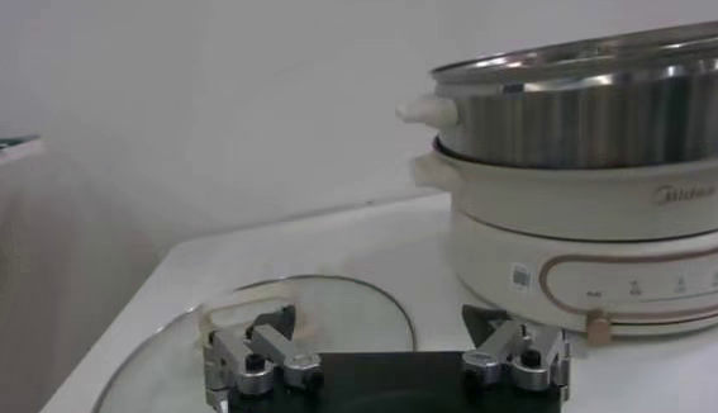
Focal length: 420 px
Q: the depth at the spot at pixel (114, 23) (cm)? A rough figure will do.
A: 60 centimetres
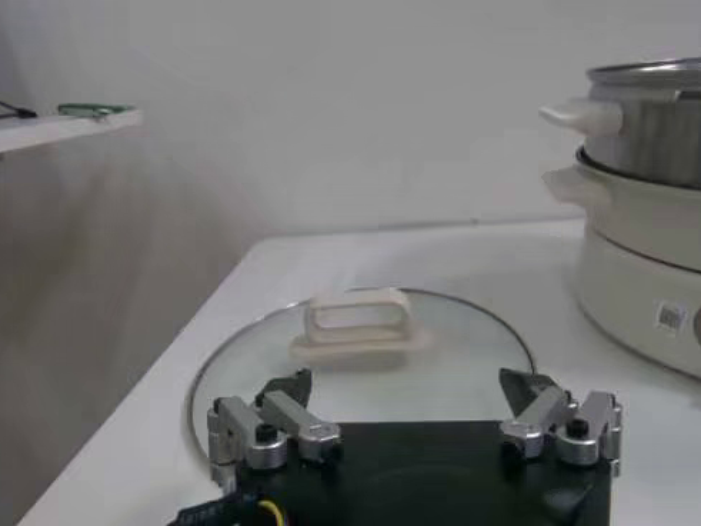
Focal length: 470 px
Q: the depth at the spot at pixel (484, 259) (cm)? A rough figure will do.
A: 58 centimetres
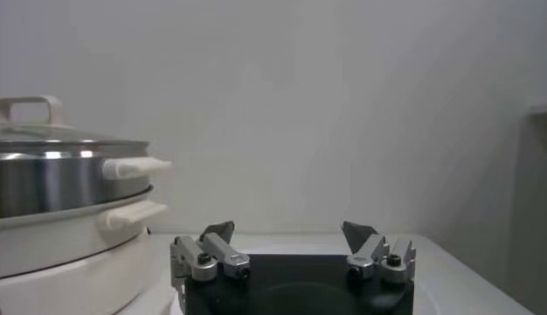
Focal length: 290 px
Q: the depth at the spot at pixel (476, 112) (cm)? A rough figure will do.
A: 63 centimetres
